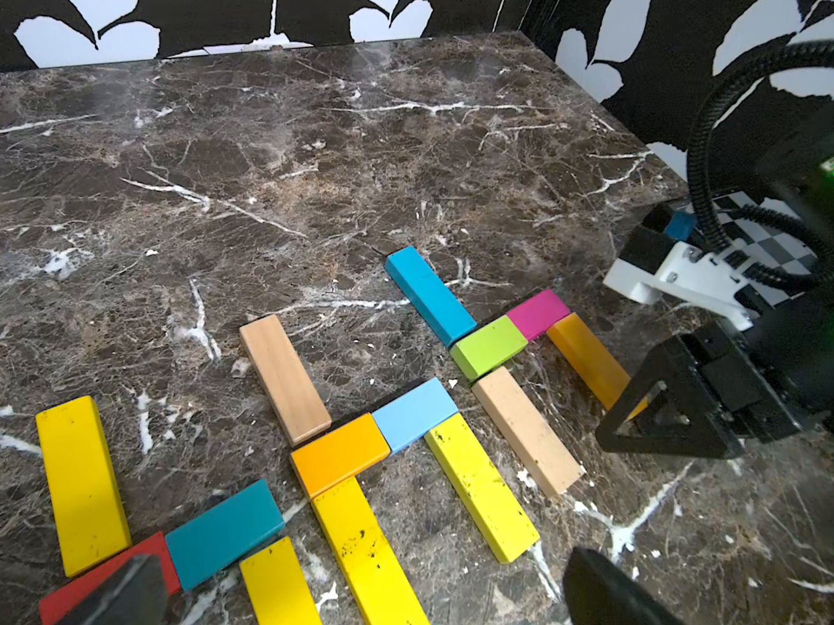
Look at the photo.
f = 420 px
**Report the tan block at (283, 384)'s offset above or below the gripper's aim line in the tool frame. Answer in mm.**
It's 70 millimeters down in the gripper's frame.

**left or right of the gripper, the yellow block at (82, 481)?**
That's left.

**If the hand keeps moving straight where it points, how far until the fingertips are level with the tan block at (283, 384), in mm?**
178 millimeters ahead.

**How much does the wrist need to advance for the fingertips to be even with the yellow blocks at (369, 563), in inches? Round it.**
4 inches ahead.

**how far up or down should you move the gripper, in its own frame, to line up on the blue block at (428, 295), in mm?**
Move 42 millimeters down.

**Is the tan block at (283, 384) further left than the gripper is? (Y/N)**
Y

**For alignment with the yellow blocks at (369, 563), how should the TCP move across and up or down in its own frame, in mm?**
You'd move 7 millimeters right and 132 millimeters down.

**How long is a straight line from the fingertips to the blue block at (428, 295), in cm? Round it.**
Something like 27 centimeters.

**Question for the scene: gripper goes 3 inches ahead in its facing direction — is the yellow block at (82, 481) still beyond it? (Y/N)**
Y

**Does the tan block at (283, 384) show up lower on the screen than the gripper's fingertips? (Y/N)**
N.

